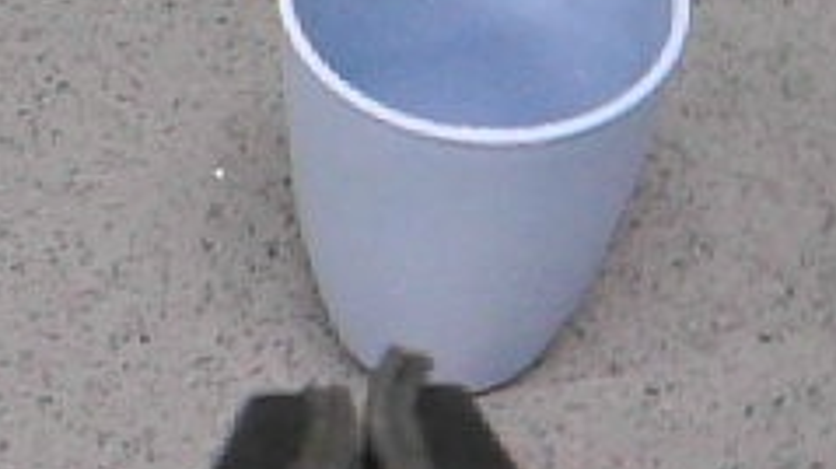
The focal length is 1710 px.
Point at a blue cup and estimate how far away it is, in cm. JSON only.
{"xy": [484, 15], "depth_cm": 37.6}
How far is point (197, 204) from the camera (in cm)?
41.9
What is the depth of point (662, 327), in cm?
40.0
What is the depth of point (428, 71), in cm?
38.6
